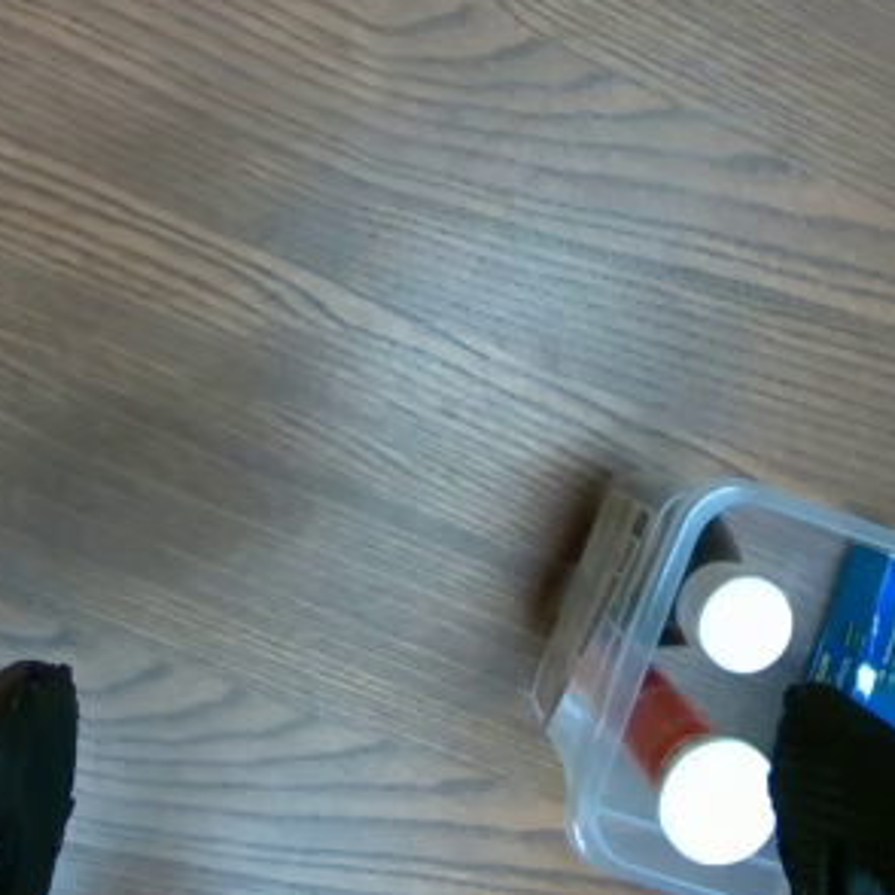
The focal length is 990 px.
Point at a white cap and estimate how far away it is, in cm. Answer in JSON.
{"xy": [738, 628], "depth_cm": 29.4}
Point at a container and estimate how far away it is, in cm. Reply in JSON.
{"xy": [616, 582], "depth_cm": 34.2}
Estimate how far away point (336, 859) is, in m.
0.40
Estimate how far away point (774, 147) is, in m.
0.41
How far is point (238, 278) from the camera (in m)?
0.38
